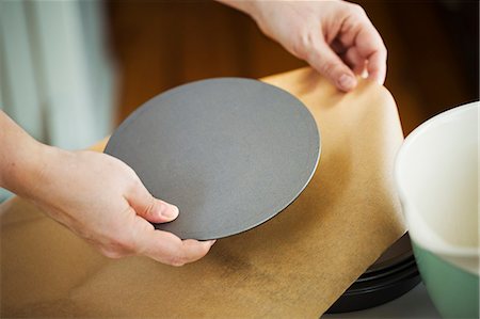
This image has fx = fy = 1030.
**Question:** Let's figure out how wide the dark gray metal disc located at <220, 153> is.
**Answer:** The real width of the dark gray metal disc located at <220, 153> is roughly 19.3 centimetres.

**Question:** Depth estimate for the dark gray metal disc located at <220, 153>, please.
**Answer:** The dark gray metal disc located at <220, 153> sits 94.2 centimetres from the camera.

